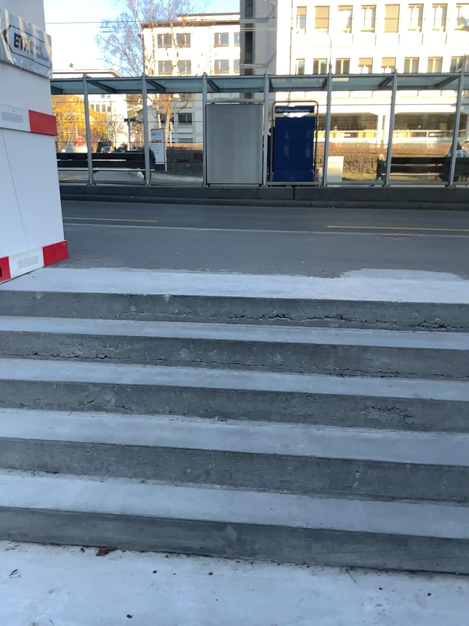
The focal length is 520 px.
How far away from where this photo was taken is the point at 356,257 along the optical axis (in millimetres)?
4133

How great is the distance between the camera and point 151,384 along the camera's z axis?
2635mm

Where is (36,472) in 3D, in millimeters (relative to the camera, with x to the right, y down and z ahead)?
(-916, 771, 2408)

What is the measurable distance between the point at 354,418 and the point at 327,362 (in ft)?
1.15

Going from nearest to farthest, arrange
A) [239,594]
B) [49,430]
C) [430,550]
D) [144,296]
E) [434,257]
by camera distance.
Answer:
[239,594], [430,550], [49,430], [144,296], [434,257]

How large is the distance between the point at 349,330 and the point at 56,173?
108 inches

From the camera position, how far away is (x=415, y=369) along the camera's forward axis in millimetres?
2643

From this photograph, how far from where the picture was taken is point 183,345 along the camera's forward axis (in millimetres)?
2855

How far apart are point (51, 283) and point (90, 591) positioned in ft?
6.18

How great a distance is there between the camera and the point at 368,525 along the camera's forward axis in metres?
2.08

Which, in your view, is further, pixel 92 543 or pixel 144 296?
pixel 144 296

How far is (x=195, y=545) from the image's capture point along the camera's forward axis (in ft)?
6.98

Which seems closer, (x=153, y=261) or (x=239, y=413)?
(x=239, y=413)

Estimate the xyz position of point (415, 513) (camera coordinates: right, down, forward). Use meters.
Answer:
(0.75, 0.85, 2.12)

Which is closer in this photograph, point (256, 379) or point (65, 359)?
point (256, 379)

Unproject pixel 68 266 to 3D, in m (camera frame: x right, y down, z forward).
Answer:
(-1.17, -0.28, 3.66)

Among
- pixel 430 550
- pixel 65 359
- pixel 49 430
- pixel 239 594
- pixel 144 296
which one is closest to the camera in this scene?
pixel 239 594

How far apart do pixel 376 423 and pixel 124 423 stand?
1193 mm

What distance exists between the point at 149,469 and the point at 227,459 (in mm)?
357

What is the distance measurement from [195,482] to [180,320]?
980 mm

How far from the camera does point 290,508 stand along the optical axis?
215 centimetres

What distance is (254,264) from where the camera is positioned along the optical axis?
12.3 ft

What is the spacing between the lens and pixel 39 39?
11.8 feet
